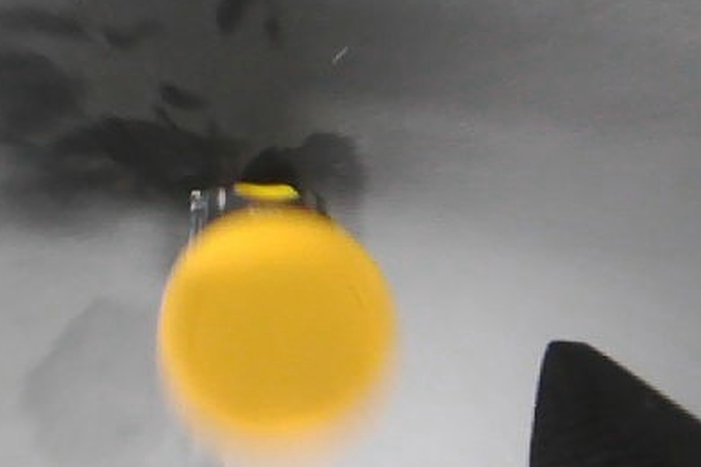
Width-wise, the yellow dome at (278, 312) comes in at 1.4 inches.
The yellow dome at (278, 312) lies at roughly 5.1 inches from the camera.
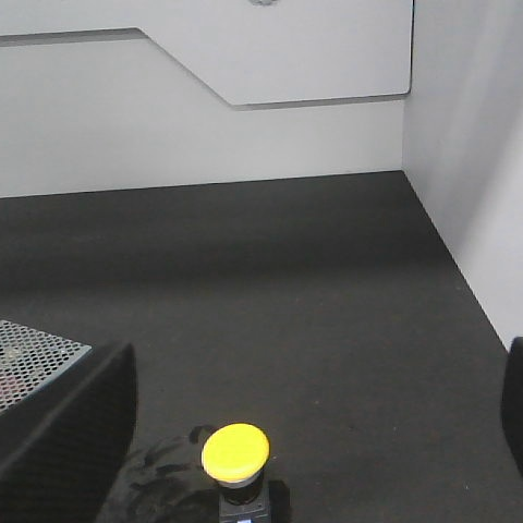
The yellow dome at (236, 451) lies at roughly 12.3 inches from the camera.
